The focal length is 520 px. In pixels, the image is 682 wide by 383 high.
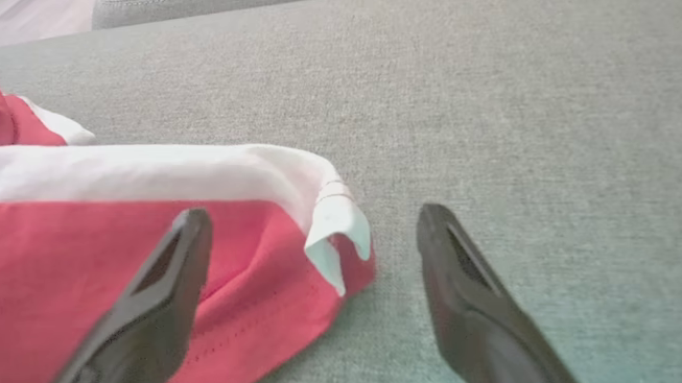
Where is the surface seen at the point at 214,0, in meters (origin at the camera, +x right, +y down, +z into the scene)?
(-0.131, -0.198, 0.520)

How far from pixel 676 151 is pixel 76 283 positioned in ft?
0.59

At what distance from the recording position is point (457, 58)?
0.23m

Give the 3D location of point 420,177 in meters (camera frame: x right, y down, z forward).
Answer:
(0.026, -0.005, 0.175)

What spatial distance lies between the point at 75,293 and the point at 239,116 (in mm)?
113

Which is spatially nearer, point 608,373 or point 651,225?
point 608,373

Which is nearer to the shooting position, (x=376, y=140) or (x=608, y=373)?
(x=608, y=373)

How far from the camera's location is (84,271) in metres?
0.13

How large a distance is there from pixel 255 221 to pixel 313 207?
0.02m

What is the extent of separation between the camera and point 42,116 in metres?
0.22

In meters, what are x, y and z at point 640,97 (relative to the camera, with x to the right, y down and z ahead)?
(0.107, -0.034, 0.189)

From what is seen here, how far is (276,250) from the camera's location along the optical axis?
13.4cm

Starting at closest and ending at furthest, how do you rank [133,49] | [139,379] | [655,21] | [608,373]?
1. [139,379]
2. [608,373]
3. [655,21]
4. [133,49]

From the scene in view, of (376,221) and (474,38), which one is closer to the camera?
(376,221)

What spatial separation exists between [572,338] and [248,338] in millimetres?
80

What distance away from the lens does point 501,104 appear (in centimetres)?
19.8

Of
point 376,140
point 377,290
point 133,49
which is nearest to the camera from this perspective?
point 377,290

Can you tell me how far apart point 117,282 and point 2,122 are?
107 millimetres

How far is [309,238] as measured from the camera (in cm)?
12.7

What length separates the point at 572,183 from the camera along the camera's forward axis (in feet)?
0.54

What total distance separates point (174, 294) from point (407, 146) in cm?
12.2

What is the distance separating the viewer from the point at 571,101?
193mm

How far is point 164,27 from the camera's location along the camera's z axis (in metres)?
0.34
